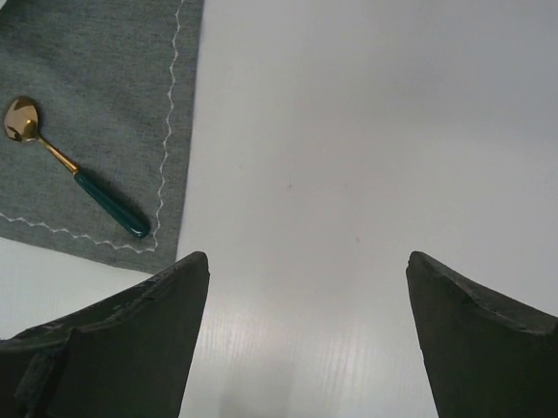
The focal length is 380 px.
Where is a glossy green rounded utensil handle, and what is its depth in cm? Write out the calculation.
Position in the image: (133, 223)
Edge pixels: (75, 172), (146, 234)
Apparent size = sqrt((146 - 75)^2 + (234 - 172)^2) = 94 px
Real size ≈ 8.6 cm
Distance = focal length * real size / apparent size = 380 * 8.6 / 94 = 34.8 cm
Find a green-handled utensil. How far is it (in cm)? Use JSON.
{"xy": [20, 119], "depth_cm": 34.7}
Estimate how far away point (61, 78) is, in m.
0.341
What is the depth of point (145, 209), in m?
0.338
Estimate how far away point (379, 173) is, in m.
0.309
